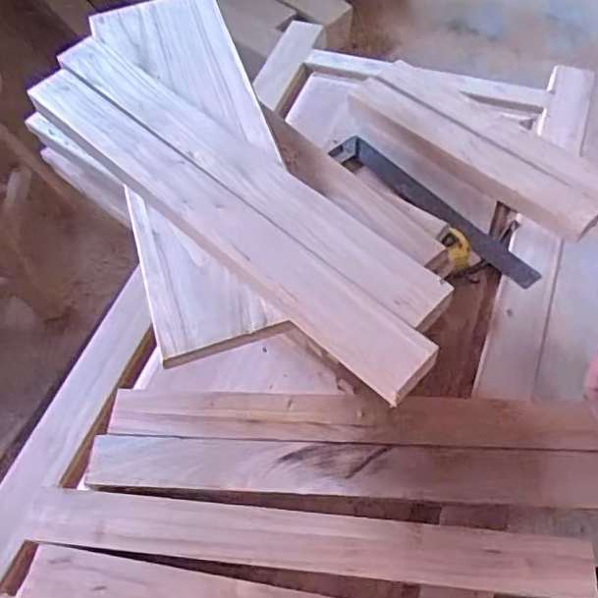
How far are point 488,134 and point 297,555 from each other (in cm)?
53.5

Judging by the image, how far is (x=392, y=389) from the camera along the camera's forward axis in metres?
0.419

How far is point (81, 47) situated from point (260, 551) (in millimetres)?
533

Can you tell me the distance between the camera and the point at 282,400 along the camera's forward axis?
585 mm

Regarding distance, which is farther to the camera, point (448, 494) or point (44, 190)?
point (44, 190)

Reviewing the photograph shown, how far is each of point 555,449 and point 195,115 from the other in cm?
45.2

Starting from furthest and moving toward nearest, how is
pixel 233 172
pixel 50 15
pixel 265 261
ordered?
pixel 50 15 → pixel 233 172 → pixel 265 261

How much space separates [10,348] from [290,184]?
3.300ft

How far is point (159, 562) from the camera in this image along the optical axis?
0.514 meters

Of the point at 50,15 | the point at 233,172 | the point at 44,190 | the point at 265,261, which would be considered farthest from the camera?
the point at 50,15

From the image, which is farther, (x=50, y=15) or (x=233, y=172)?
(x=50, y=15)

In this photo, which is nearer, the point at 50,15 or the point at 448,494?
the point at 448,494

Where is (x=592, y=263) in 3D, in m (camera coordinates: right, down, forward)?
(0.680, -0.082, 1.401)

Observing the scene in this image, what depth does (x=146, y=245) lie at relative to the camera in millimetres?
531

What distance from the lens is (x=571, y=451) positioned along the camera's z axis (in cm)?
54.1

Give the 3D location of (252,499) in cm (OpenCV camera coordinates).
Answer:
(-4.1, 17.6, 53.2)

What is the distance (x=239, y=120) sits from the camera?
595 mm

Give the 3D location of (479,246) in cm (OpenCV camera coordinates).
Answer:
(20.5, -5.9, 68.6)

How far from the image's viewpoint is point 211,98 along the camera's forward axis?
0.610 metres

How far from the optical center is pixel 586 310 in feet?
4.774

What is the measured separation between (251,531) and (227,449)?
7.8cm

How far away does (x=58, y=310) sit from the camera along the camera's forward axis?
4.377 ft

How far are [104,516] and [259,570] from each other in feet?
0.478
